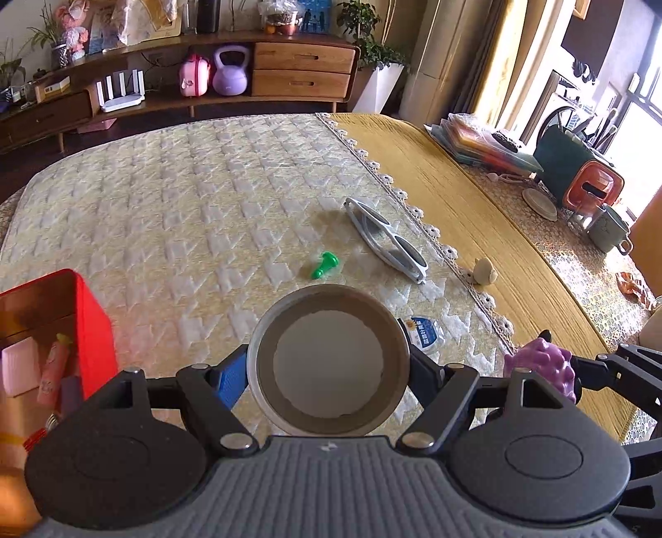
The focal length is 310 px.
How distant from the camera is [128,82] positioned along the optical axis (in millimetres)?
1147

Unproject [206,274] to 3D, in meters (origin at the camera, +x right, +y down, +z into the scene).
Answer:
(-0.107, -0.001, 0.261)

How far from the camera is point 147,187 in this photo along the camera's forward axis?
1.052 feet

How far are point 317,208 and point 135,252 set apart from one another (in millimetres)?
200

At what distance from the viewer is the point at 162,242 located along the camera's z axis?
274 millimetres

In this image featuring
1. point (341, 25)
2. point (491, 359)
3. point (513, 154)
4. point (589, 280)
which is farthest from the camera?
point (341, 25)

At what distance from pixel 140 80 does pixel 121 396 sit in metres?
1.747

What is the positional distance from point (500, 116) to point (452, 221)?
1546mm

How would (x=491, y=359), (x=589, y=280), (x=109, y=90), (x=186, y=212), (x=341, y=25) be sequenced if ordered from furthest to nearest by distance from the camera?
1. (x=341, y=25)
2. (x=109, y=90)
3. (x=589, y=280)
4. (x=186, y=212)
5. (x=491, y=359)

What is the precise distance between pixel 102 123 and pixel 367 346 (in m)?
1.892

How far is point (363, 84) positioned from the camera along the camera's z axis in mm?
1437

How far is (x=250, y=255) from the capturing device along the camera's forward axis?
283 mm

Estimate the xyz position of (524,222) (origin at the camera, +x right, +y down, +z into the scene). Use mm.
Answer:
(321, -87, 426)

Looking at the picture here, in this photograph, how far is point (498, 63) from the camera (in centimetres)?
111.9

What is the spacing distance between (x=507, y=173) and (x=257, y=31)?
1495 mm

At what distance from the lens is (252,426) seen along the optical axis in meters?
0.190

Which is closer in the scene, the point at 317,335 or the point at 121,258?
the point at 317,335

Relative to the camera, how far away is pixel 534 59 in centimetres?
108.6

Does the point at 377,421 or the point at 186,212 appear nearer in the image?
the point at 377,421

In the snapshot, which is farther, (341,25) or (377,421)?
(341,25)

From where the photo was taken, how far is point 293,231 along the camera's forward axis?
31.2cm

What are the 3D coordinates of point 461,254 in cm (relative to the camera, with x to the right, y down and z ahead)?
(15.7, -2.5, 33.8)

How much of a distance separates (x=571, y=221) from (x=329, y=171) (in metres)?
0.488
